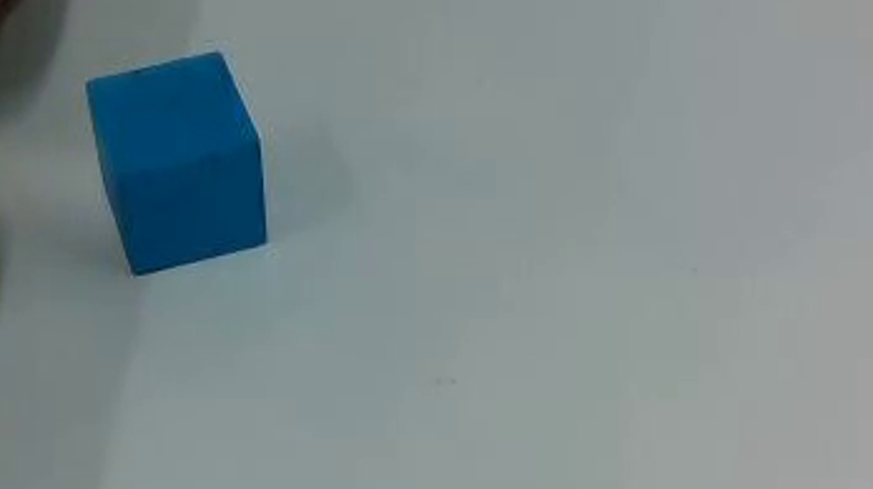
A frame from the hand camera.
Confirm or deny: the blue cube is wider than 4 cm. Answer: Yes
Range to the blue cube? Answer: Maybe 49.7 cm.
